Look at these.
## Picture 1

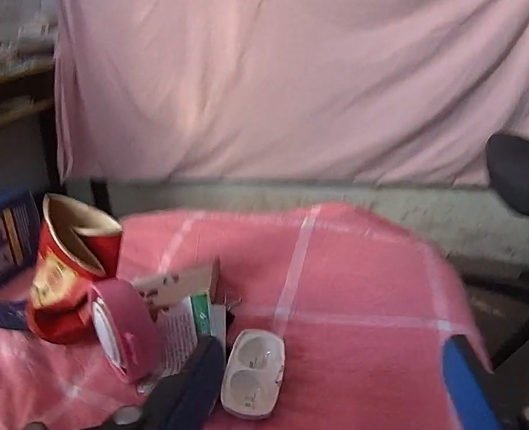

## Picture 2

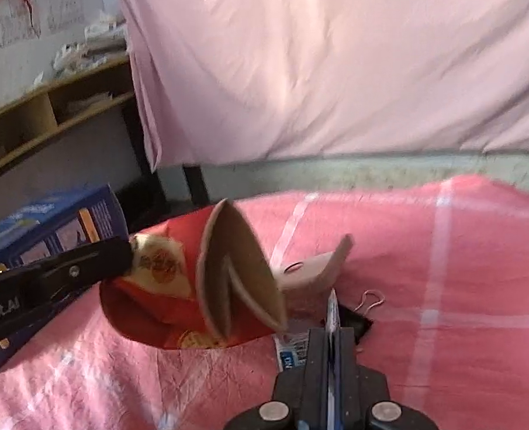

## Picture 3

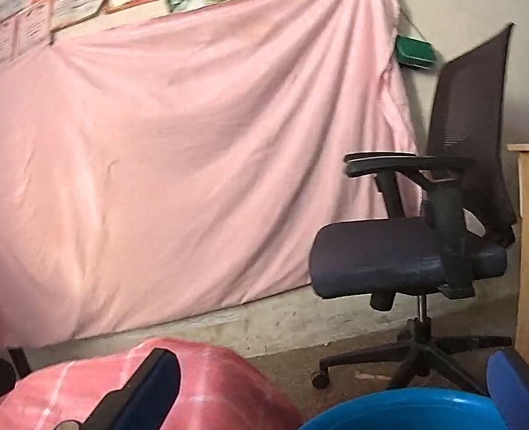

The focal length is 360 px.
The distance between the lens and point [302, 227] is 122 centimeters.
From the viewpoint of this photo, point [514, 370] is 7 centimeters away.
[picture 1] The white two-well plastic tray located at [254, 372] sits 17 centimeters from the camera.
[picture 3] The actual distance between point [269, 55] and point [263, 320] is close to 96 centimeters.
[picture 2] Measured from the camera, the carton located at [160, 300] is 16 centimeters away.
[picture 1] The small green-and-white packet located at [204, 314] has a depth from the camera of 19 centimeters.
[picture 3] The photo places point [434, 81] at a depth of 119 centimeters.
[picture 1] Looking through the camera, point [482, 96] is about 86 centimeters away.
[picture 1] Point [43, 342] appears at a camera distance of 20 centimeters.
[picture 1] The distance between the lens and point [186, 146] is 121 centimeters.
